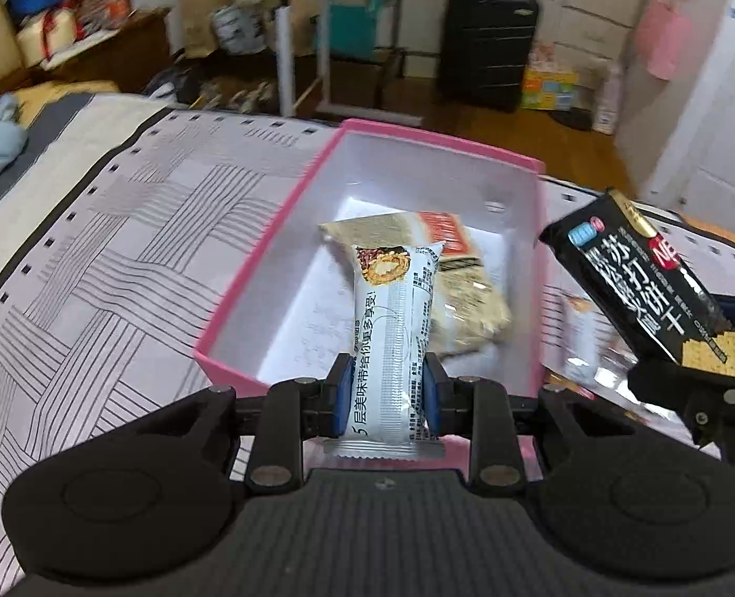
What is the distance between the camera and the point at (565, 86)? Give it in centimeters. 138.2 centimeters
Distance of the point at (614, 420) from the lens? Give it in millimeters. 72 millimeters
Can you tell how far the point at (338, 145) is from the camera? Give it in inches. 14.4 inches
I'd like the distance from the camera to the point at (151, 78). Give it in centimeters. 92.8 centimeters
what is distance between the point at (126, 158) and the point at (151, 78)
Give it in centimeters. 68.1 centimeters
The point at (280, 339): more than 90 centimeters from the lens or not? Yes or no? No
